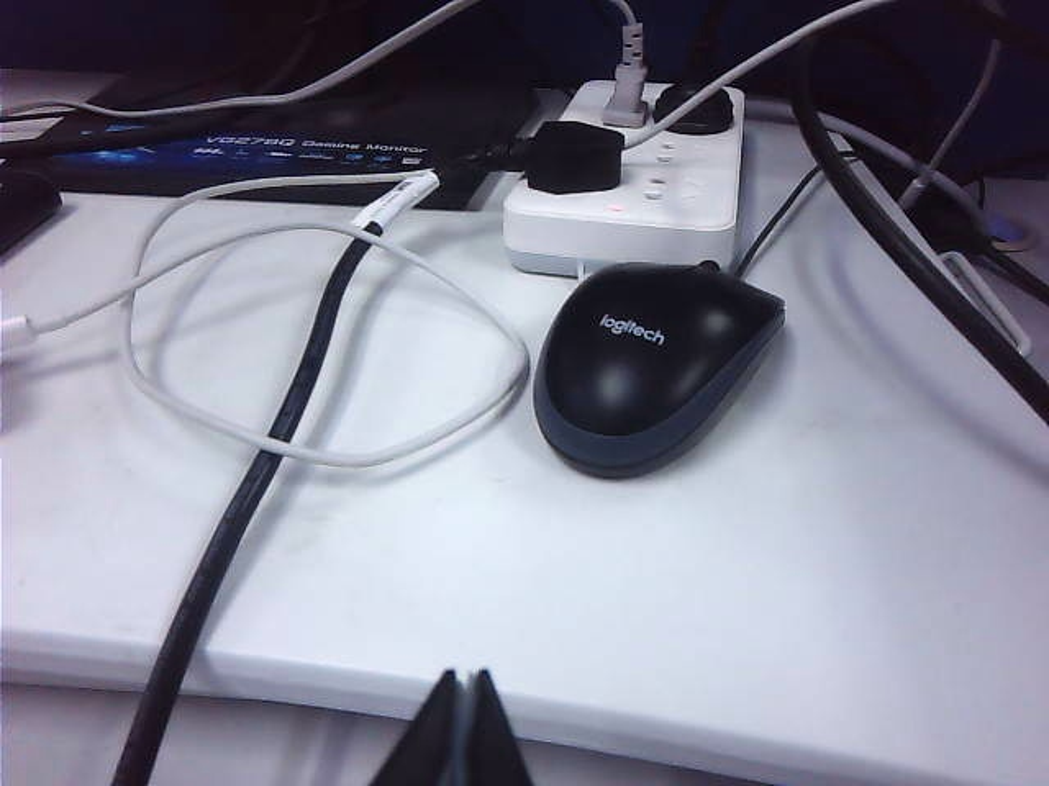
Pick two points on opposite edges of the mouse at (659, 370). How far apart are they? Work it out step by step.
True size ≈ 5.8 cm
Opposite edges: (562, 306), (719, 410)
Apparent size = sqrt((719 - 562)^2 + (410 - 306)^2) = 188 px
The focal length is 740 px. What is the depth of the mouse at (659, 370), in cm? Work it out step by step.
Distance from the camera = focal length * true size / apparent size = 740 * 5.8 / 188 = 22.8 cm
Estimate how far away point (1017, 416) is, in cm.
23.9
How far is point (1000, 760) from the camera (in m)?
0.152
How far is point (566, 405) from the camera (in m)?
0.207
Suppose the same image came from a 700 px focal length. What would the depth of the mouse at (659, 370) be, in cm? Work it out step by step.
Distance from the camera = focal length * true size / apparent size = 700 * 5.8 / 188 = 21.6 cm
